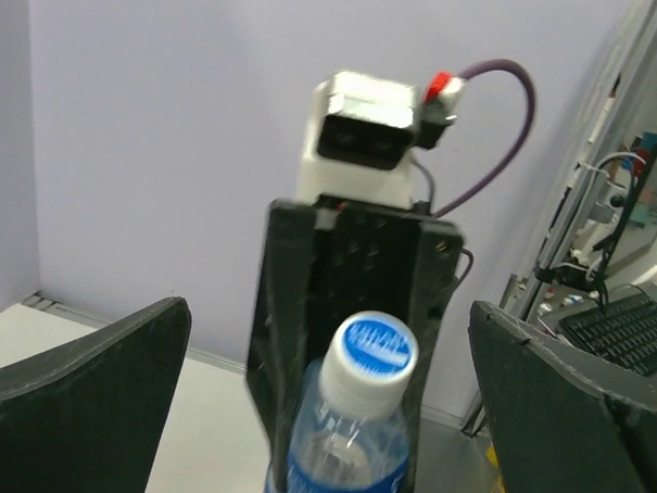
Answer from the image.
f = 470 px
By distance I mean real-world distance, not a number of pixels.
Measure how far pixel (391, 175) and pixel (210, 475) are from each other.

73 cm or so.

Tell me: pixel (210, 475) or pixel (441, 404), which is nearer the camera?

Pixel (210, 475) is closer.

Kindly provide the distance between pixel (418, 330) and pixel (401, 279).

About 3 cm, straight-line.

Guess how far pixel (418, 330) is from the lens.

I'd estimate 22 cm.

